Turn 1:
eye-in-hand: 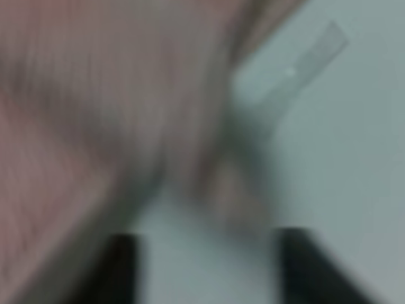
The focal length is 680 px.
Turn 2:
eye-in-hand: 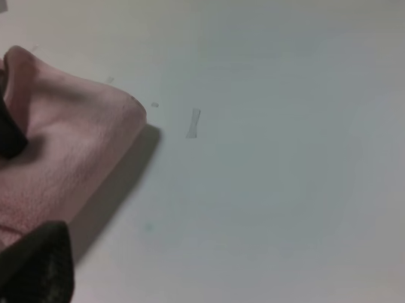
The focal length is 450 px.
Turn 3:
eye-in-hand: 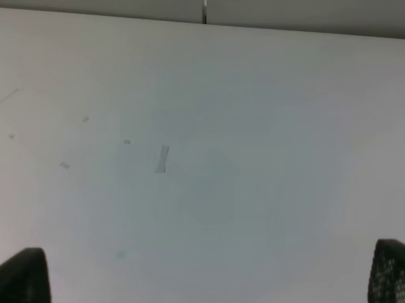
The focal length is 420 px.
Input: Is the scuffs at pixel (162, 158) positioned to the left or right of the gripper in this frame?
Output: It's left for the scuffs at pixel (162, 158).
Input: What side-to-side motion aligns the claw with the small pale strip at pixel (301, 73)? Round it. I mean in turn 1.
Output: 3 cm to the right, approximately.
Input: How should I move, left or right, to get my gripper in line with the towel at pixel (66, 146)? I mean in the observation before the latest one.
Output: Pretty sure it's left.
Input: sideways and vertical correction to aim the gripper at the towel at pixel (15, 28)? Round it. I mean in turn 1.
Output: 5 cm to the left and 3 cm up.
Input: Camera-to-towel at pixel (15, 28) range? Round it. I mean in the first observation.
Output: 17 cm or so.
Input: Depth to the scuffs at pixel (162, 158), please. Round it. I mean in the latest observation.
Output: 49 cm, roughly.
